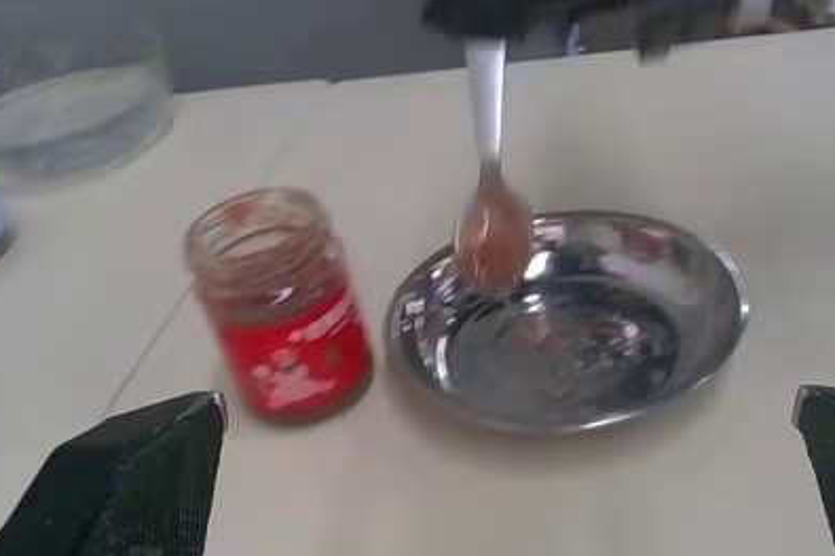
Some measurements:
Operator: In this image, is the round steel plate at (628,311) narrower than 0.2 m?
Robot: Yep.
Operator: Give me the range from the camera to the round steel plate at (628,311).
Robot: Around 35 cm.
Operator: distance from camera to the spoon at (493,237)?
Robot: Around 29 cm.
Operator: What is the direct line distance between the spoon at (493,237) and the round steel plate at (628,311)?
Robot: Around 8 cm.
